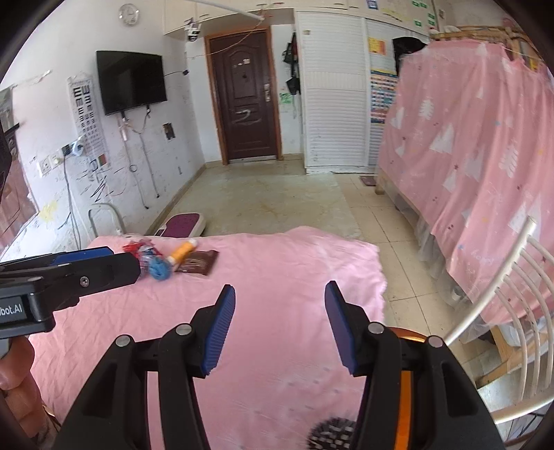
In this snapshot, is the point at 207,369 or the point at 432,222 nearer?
the point at 207,369

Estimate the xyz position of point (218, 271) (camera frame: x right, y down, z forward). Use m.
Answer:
(-0.084, 0.049, 0.289)

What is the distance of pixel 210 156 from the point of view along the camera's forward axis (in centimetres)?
295.0

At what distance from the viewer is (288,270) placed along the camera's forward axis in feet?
0.893

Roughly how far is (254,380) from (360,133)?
2.588 meters

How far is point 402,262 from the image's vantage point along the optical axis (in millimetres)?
1257

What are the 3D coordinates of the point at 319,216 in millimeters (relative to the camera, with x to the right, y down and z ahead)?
(349, -161, 1749)

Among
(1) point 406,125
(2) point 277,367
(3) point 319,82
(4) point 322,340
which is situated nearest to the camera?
(2) point 277,367

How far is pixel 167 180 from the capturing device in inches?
77.44

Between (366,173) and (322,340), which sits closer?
(322,340)

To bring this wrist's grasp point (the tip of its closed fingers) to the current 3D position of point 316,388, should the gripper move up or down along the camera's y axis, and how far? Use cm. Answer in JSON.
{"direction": "down", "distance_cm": 10.1}

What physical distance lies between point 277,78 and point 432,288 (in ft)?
9.385

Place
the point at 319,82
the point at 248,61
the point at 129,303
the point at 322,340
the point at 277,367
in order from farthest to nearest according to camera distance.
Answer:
the point at 248,61 → the point at 319,82 → the point at 129,303 → the point at 322,340 → the point at 277,367

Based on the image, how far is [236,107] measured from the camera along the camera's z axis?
2.543m

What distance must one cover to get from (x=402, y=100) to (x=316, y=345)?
194.6cm

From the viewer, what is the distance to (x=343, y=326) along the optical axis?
0.269 ft

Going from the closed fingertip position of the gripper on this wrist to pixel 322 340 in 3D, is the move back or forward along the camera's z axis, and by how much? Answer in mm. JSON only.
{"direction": "forward", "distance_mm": 67}

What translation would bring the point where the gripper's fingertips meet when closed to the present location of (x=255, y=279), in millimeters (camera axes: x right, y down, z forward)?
(-30, 19, 138)

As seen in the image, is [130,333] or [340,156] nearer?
[130,333]

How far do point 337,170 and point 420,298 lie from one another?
6.056ft

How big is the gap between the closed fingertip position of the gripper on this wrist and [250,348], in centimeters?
10.5

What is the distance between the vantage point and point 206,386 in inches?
6.27

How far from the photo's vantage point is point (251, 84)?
7.704 feet

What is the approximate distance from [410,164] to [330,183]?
100.5cm

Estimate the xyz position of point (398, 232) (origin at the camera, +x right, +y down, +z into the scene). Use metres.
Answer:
(0.957, -0.032, 1.500)

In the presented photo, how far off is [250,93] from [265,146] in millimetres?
832

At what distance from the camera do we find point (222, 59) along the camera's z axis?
6.789ft
